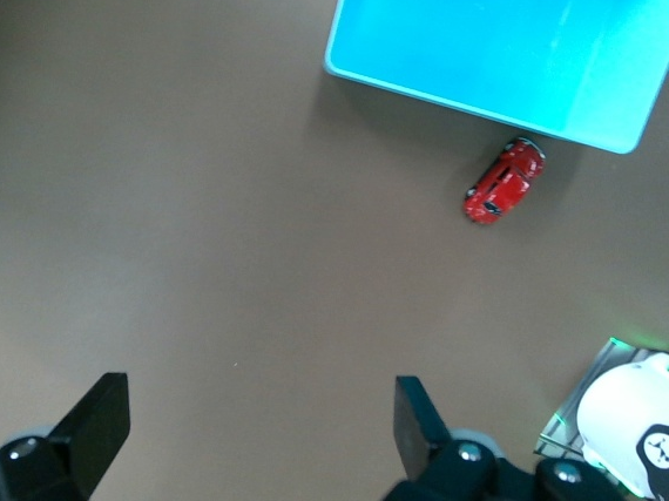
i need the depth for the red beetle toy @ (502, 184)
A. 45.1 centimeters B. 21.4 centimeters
A
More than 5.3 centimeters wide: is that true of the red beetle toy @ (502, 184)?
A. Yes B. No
B
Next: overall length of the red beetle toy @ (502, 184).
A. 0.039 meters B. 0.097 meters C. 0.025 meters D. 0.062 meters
B
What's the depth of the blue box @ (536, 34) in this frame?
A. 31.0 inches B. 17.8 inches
B
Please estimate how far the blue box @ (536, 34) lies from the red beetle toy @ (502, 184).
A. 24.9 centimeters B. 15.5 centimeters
B
